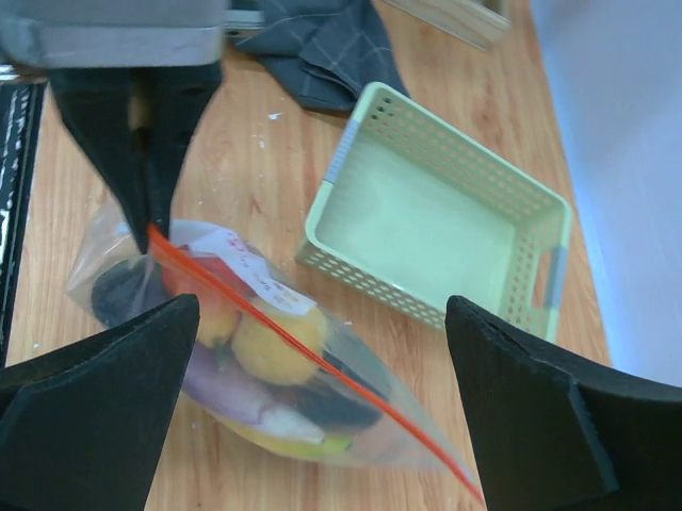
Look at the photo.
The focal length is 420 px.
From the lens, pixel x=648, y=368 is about 55 centimeters away.
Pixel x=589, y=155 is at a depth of 65 centimeters.
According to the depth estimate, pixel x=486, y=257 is 55 centimeters from the camera.
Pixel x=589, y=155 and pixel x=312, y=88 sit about 46 centimeters from each other.
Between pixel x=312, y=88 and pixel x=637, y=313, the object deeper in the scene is pixel x=637, y=313.
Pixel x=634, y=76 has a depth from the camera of 59 centimeters.
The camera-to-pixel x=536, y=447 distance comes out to 8 centimeters.
